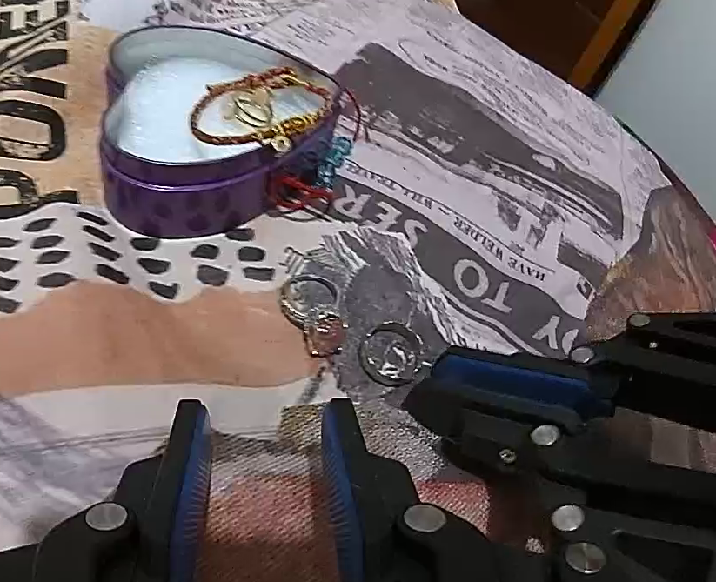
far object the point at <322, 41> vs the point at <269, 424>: The point at <322, 41>.
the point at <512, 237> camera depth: 22.3 centimetres.
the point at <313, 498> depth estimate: 13.4 centimetres.
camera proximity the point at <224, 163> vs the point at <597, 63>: The point at <224, 163>.
